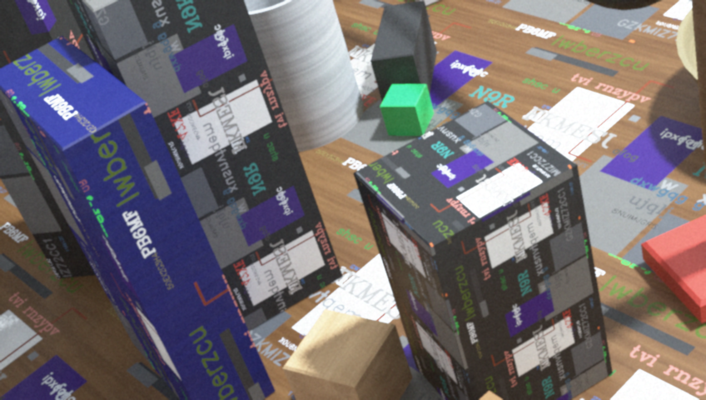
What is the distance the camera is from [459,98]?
73.5 centimetres

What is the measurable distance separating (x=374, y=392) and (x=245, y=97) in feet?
0.506

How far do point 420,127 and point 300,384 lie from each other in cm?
23.2

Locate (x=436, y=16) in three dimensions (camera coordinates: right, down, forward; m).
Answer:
(0.062, -0.135, 0.825)

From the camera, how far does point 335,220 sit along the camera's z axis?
26.35 inches

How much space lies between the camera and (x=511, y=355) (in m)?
0.486

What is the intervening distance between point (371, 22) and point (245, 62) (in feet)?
1.056

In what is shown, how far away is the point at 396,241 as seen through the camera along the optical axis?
0.474m

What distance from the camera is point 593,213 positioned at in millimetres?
615

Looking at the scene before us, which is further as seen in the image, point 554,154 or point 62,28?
point 62,28

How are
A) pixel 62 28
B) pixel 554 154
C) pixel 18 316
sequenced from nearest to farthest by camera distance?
pixel 554 154 < pixel 62 28 < pixel 18 316

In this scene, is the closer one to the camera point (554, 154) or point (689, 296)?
point (554, 154)

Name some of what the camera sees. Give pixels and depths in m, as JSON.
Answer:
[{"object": "box", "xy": [404, 47], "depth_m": 0.718}]

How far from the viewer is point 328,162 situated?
0.717 metres

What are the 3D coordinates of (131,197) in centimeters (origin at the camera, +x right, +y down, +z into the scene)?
(-9.4, -0.1, 47.8)

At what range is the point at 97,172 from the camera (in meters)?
0.464

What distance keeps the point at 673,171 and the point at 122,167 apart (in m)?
0.316

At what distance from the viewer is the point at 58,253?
67.9 centimetres
